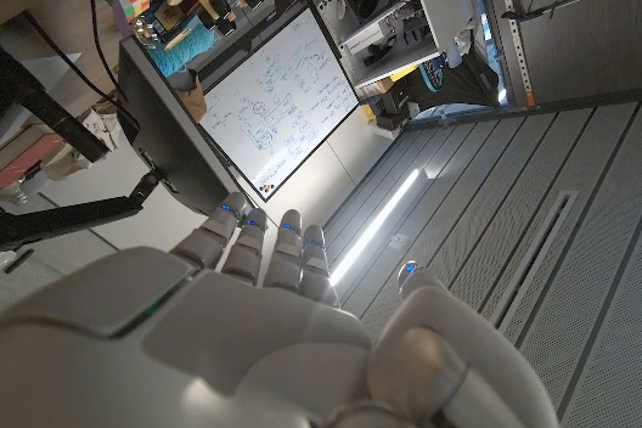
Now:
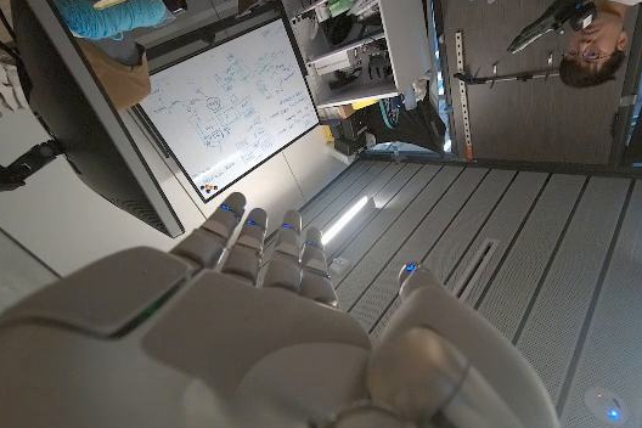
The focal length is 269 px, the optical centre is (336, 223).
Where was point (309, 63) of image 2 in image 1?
[341, 45]
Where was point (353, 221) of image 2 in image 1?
[406, 197]
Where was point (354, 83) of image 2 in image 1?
[390, 53]
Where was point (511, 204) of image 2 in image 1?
[589, 148]
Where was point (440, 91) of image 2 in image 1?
[487, 37]
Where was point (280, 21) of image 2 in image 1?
[308, 10]
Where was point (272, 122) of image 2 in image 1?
[314, 113]
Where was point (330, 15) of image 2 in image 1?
out of view
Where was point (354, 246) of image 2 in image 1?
[411, 221]
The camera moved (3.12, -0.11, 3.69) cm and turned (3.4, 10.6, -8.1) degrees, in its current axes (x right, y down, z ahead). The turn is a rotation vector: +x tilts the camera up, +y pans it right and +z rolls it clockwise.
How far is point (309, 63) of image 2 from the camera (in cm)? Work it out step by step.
Match in image 1: (341, 45)
Lens distortion: small, but non-square pixels can throw off triangulation
Depth ≈ 213.4 cm
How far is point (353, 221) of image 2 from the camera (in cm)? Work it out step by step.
Match in image 1: (406, 197)
Lens distortion: small
Corrected for the turn = (406, 197) rotated by (-3.4, -10.6, 8.1) degrees = (356, 220)
Parallax in x = 356 − 353 = 3 px, too small to triangulate
Depth ≈ 214.4 cm
